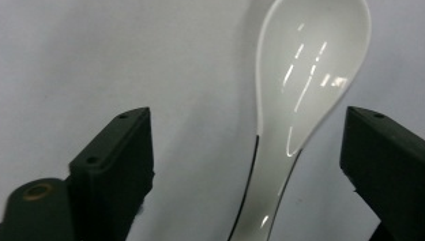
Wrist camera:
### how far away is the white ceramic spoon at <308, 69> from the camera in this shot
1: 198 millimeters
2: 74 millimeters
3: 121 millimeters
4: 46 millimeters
3

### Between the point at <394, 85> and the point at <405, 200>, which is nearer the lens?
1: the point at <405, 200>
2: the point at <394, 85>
1

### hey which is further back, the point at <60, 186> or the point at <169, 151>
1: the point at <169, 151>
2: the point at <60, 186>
1

